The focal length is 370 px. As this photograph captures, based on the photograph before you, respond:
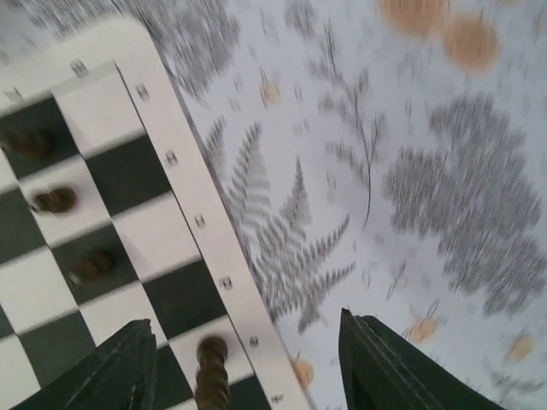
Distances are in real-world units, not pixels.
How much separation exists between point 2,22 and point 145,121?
90 mm

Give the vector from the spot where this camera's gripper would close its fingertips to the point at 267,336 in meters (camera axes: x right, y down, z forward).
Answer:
(0.002, 0.039, 0.112)

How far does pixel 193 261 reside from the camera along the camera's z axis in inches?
7.86

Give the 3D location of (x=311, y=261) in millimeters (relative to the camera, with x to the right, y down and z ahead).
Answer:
(21, 32, 210)

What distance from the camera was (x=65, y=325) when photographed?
19.2 centimetres

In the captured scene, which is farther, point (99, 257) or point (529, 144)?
point (529, 144)

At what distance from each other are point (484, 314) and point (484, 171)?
0.279 ft

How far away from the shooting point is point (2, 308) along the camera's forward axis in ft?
0.614

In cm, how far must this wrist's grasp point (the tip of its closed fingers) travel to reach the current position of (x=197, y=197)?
11.6

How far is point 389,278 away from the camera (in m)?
0.216

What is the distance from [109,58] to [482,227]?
230 millimetres

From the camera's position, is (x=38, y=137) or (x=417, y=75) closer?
(x=38, y=137)

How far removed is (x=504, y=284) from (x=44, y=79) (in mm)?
284

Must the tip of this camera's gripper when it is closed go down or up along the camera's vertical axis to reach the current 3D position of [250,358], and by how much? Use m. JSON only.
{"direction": "down", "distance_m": 0.052}

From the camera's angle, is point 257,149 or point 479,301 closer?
point 257,149

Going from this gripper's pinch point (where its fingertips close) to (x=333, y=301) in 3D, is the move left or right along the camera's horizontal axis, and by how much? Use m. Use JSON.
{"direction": "right", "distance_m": 0.039}

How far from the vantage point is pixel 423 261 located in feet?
0.717

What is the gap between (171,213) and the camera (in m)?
0.197

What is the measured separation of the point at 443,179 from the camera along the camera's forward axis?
217mm

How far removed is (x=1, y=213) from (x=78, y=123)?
0.064 metres

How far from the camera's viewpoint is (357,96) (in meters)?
0.208

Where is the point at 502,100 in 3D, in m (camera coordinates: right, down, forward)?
(0.130, -0.060, 0.219)

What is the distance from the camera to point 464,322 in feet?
0.735

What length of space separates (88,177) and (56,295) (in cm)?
6.7

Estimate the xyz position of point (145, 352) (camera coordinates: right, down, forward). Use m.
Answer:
(-0.031, 0.036, 0.087)
